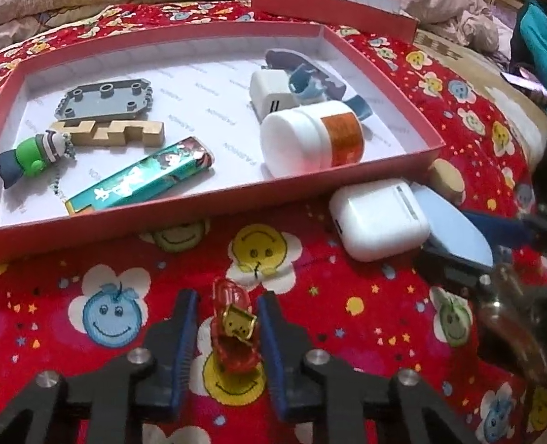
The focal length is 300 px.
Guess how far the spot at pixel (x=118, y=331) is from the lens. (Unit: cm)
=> 10.8
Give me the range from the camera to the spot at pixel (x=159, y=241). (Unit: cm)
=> 13.4
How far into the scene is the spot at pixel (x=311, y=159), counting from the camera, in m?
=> 0.138
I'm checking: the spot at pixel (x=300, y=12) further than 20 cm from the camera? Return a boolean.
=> true
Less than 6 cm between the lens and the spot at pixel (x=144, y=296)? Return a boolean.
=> false
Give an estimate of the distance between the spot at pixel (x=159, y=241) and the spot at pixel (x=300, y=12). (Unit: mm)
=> 453
